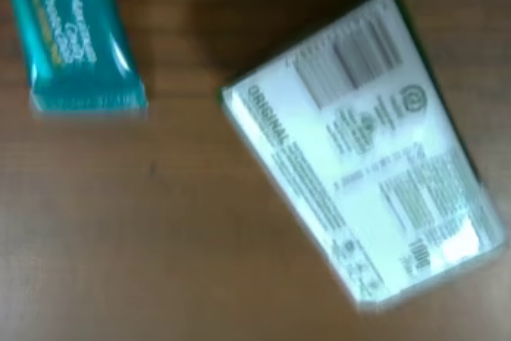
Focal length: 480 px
(1) If you slide a card upward over the picture from the bottom, which of the toothpaste tube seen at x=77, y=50 or the packet seen at x=336, y=109 disappears sooner?
Solution: the packet
(2) Should I tell a person facing the camera to turn to their left from the packet seen at x=336, y=109 to find the toothpaste tube?
Solution: no
(3) Suppose a toy car drives from the toothpaste tube straight to the photo's right side. Does it have to cross the middle of the photo?
Solution: yes
